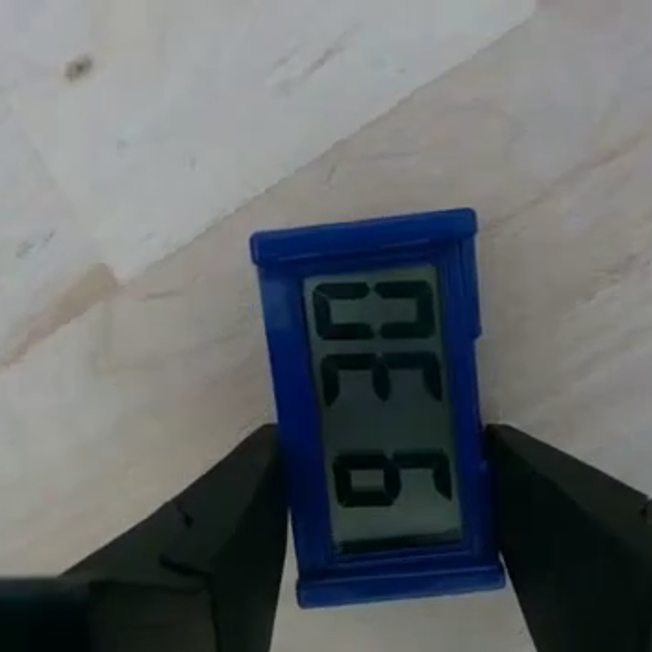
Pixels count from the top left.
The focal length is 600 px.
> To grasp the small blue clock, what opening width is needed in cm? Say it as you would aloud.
Three centimetres.
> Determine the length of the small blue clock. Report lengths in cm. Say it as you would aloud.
Six centimetres.
